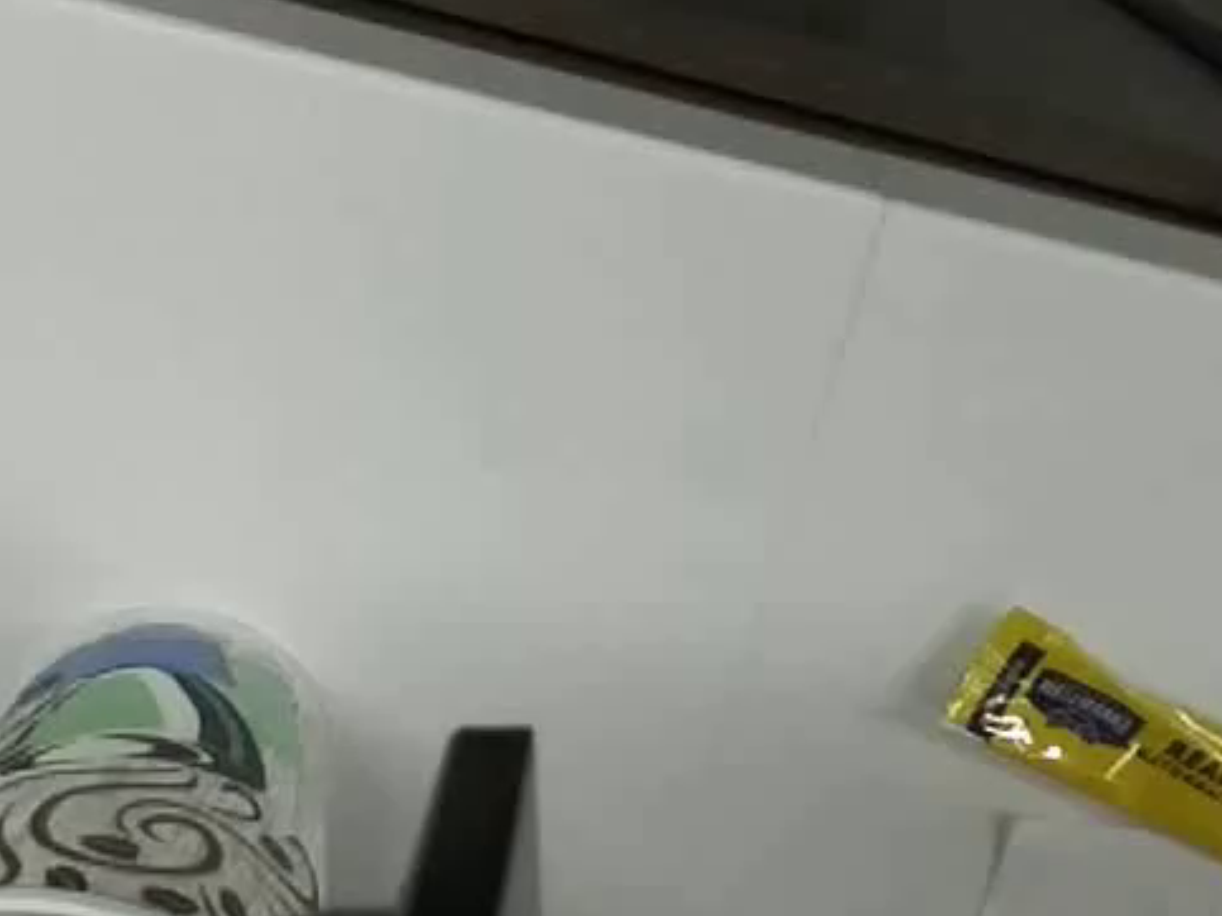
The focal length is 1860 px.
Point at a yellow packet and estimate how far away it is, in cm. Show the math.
Pixel: (1177, 762)
Edge pixels: (1134, 824), (1191, 711)
Size in pixels = √((1191 - 1134)² + (824 - 711)²) = 127 px
Actual size ≈ 2.7 cm
Distance = focal length · actual size / size in pixels = 1860 · 2.7 / 127 = 39.5 cm
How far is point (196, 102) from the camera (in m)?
0.32
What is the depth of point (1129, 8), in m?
1.26
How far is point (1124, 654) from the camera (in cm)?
38.0
